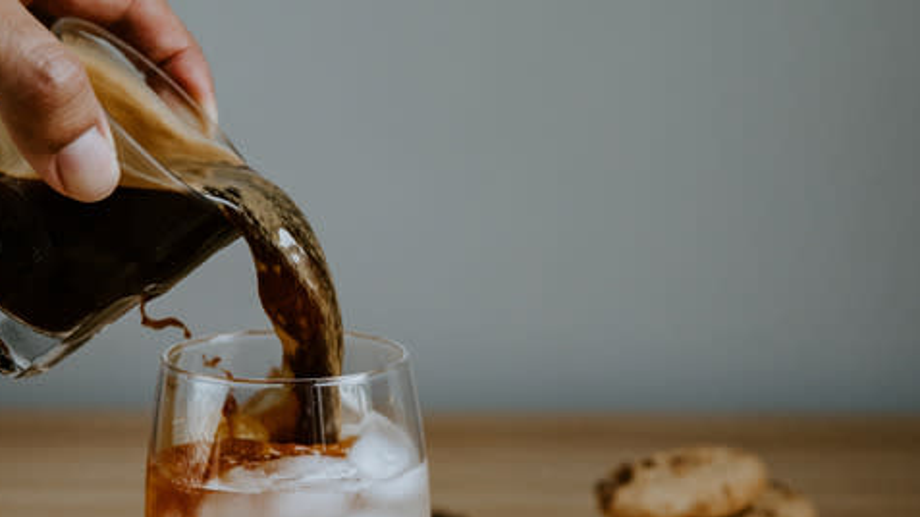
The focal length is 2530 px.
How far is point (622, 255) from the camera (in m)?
1.01
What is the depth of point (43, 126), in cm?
63.7
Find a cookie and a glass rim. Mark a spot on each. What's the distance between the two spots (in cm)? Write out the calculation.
Cookie: at (681, 489), depth ≈ 79.7 cm
Glass rim: at (284, 380), depth ≈ 65.8 cm
Difference in the image plane ≈ 12.0 cm
Depth difference = 79.7 - 65.8 = 13.9 cm
Straight-line distance = √(difference in the image plane² + depth difference²) = √(12.0² + 13.9²) = 18.4 cm
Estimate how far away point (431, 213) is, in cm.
101.3
